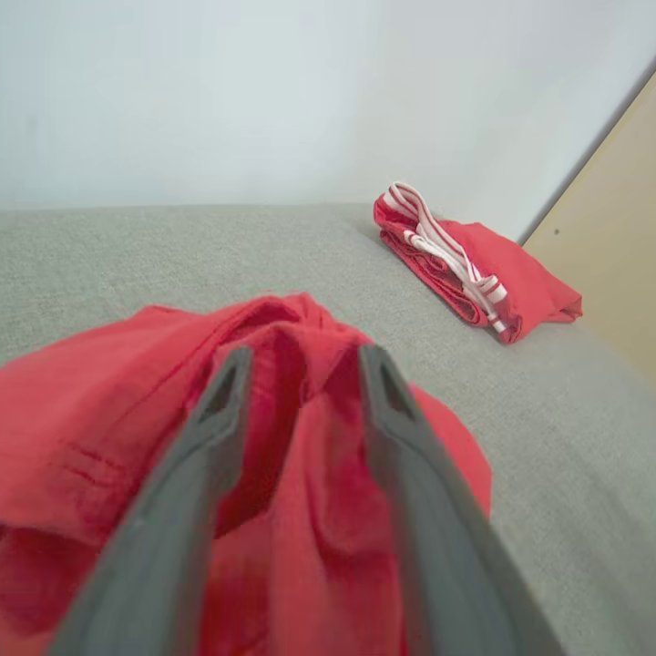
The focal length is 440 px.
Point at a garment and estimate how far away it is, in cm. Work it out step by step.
Pixel: (478, 270)
Opposite edges: (382, 194), (540, 322)
Apparent span = √((540 - 382)² + (322 - 194)²) = 203 px
Real span ≈ 18.9 cm
Distance from the camera = focal length × real span / apparent span = 440 × 18.9 / 203 = 41.0 cm
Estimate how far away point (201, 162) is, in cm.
50.6
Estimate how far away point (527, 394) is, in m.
0.332
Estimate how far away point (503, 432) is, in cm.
28.8
